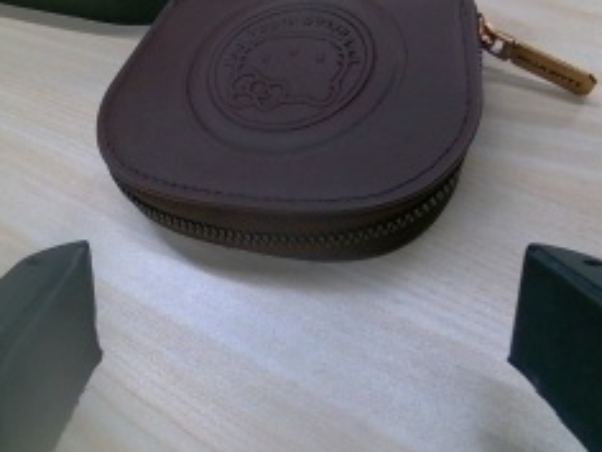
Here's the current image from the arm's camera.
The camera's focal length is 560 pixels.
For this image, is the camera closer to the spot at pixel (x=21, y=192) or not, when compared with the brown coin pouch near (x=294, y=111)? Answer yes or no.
no
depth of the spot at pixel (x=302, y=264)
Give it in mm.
approx. 156 mm
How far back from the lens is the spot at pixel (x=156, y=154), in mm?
approx. 150 mm
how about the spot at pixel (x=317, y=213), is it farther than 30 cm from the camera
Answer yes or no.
no
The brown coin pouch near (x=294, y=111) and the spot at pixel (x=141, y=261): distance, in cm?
approx. 6.5 cm
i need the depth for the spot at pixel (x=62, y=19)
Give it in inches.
approx. 9.5 in
